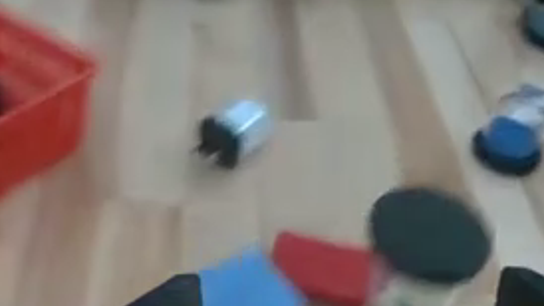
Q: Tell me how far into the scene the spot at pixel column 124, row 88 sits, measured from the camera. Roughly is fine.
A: ~18 in
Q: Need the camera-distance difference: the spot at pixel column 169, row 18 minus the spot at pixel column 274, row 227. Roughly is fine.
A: ~6 in
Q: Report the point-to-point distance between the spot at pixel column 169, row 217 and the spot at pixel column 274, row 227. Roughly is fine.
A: ~2 in
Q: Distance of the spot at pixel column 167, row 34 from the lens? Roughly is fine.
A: ~20 in
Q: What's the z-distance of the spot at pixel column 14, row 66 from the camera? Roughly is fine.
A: ~16 in
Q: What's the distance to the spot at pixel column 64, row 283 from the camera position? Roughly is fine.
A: ~13 in
